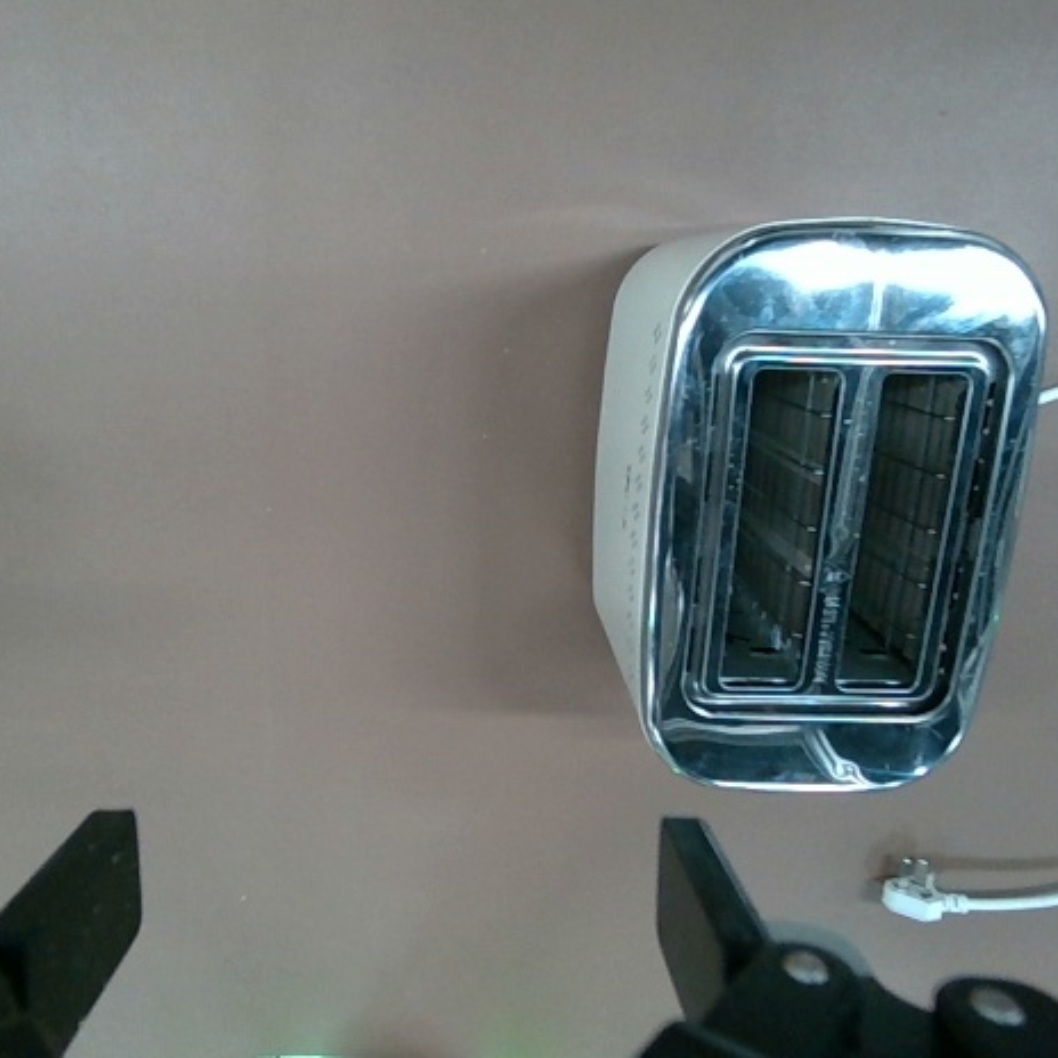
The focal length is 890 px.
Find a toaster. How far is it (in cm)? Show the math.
Pixel: (822, 532)
Endpoints: (785, 788), (837, 220)
Size in the image = √((837 − 785)² + (788 − 220)²) = 570 px
True size ≈ 24.5 cm
Distance = focal length × true size ÷ size in the image = 890 × 24.5 ÷ 570 = 38.3 cm
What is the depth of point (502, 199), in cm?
50.1
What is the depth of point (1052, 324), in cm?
52.0
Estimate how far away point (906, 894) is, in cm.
60.8
